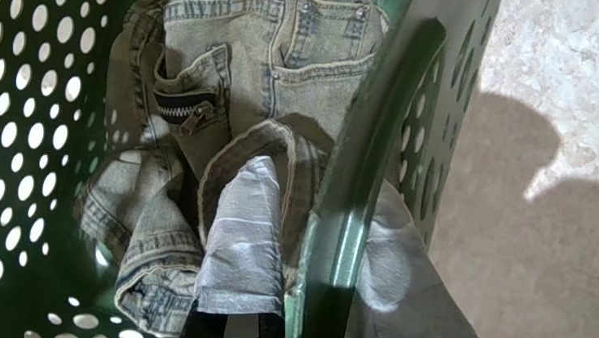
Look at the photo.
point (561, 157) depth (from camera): 15.9 in
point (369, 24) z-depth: 13.1 in
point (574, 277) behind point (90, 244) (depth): 2.1 in
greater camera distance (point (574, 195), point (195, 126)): point (574, 195)
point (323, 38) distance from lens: 12.8 in
